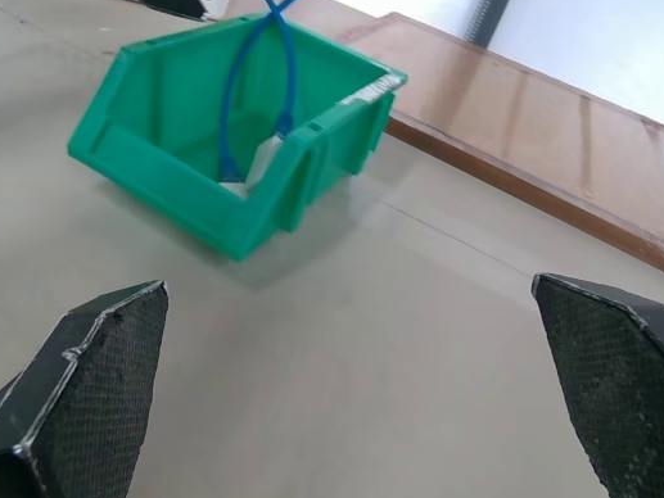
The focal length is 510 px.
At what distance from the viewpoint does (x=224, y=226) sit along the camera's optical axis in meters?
0.235

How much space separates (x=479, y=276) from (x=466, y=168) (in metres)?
0.123

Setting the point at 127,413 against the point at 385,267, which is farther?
the point at 385,267

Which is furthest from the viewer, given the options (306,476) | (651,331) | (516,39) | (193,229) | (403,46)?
(516,39)

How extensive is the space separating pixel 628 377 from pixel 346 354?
0.531ft

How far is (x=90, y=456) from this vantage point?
6.6 cm

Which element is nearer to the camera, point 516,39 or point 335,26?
point 335,26

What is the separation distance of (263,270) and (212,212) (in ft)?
0.136

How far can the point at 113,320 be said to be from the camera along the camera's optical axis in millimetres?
76

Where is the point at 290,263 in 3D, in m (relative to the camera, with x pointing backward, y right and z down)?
(-0.266, -0.022, 0.008)

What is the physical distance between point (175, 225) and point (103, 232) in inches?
1.42

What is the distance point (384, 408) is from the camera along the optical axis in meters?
0.211

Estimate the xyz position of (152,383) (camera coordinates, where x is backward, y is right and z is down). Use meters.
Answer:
(-0.092, -0.033, 0.025)

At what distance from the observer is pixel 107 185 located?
271 millimetres

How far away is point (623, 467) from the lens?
0.076 metres

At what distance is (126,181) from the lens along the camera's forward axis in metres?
0.243

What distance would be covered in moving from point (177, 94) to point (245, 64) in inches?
2.49

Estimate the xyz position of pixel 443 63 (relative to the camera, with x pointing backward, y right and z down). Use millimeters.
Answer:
(-555, 122, -203)

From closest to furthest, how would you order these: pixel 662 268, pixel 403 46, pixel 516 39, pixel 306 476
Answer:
pixel 306 476, pixel 662 268, pixel 403 46, pixel 516 39

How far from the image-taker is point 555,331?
0.316ft

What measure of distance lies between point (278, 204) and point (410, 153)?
0.181 metres

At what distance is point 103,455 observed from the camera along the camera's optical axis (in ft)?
0.229

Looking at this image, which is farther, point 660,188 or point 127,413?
point 660,188
